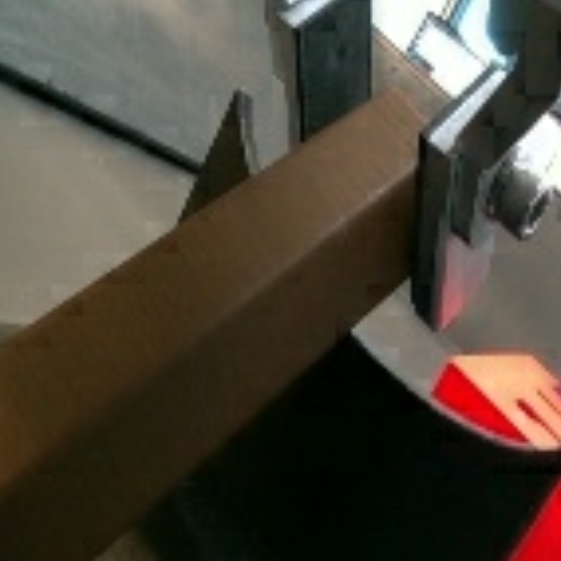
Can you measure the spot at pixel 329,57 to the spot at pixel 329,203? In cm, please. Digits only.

3.1

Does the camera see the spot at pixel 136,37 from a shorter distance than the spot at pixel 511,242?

yes

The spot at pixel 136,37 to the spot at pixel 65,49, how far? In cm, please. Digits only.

5.5

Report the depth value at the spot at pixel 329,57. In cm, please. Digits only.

13.9

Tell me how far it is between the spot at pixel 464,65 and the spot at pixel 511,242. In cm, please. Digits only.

197.2

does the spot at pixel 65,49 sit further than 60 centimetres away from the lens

no

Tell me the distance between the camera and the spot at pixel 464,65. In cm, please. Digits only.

237.3

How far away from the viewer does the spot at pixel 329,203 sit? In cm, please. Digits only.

12.2

